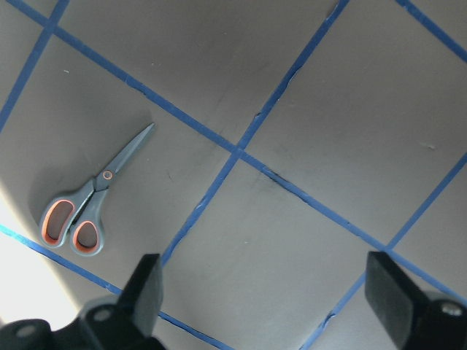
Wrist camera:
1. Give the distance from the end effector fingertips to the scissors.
Straight-line range from the fingertips to the scissors: 315 mm.
